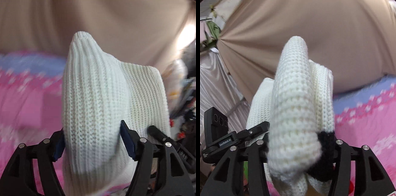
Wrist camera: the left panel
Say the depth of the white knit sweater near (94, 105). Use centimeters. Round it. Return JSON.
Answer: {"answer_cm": 9}
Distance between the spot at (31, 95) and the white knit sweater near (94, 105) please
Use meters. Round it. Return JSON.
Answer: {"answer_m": 0.35}
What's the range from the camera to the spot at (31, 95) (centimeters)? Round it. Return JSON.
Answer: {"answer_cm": 32}
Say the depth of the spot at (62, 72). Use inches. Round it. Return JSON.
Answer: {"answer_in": 20}
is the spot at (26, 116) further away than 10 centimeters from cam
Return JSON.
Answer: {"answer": true}
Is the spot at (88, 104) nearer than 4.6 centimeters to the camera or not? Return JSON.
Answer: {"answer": false}
